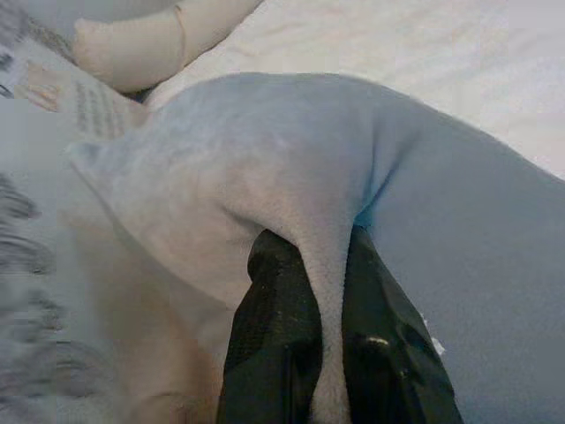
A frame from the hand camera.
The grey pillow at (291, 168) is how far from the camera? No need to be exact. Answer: Looks like 9 cm.
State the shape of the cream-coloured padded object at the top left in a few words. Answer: Long, rounded and tube-like
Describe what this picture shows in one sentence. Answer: A dark gripper pinches a fold of soft, light grey-blue fabric that looks like a pillow or cushion, with a patterned white item on the left and a cream surface behind.
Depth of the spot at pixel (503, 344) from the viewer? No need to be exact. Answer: 10 cm or so.
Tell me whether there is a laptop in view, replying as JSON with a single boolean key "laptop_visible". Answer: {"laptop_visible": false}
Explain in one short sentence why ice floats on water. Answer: Ice floats because it is less dense than liquid water.
